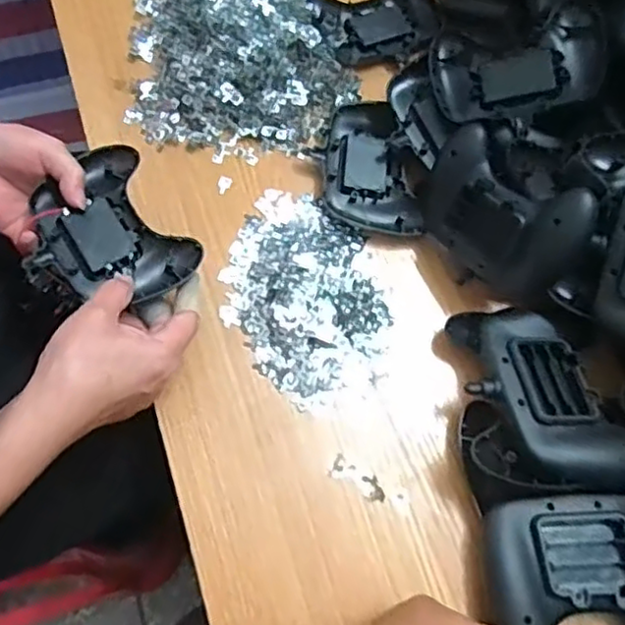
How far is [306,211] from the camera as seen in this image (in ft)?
1.846

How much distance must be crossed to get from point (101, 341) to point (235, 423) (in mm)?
140

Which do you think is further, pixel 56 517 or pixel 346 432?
pixel 56 517

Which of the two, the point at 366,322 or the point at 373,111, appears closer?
the point at 366,322

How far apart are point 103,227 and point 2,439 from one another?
0.162 m

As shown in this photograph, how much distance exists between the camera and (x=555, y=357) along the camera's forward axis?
50.4 centimetres

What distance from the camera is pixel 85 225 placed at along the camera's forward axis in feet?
1.546

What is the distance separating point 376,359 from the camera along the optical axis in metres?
0.529

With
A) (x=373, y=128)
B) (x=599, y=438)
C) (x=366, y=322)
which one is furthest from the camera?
(x=373, y=128)

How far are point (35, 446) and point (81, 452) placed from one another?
19.1 centimetres

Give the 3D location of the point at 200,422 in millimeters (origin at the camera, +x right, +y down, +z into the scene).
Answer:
(-83, 76, 507)

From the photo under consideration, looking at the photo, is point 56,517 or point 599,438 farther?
point 56,517

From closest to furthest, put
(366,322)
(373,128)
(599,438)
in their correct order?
(599,438) < (366,322) < (373,128)

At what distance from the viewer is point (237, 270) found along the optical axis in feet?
1.784

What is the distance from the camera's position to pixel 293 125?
58.1 centimetres

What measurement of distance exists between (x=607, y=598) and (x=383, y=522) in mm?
133

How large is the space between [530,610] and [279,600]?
14.9cm

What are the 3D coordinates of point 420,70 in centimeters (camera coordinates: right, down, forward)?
(9.3, -21.1, 57.2)

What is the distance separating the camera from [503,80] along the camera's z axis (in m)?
0.525

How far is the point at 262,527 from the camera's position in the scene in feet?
1.604

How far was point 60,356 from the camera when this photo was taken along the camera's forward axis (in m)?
0.395

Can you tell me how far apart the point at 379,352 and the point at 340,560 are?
140mm

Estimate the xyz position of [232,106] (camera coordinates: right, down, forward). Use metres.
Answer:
(-0.071, -0.181, 0.569)
